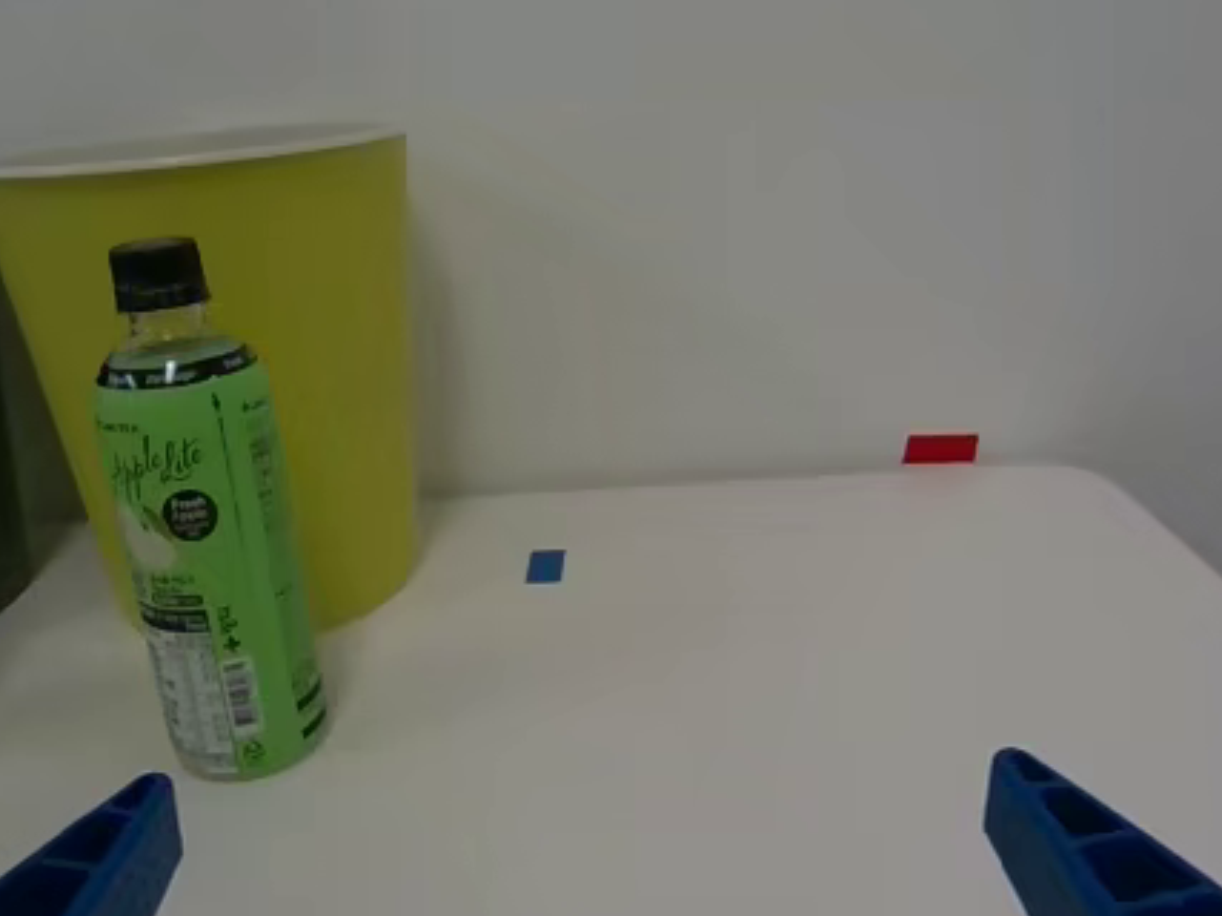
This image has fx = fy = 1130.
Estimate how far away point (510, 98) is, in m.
0.61
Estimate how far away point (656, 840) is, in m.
0.40
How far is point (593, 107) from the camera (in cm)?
61.0
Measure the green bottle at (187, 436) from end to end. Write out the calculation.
True size ≈ 20.6 cm
Edge pixels: (147, 242), (259, 774)
Size in the image = √((259 − 147)² + (774 − 242)²) = 544 px
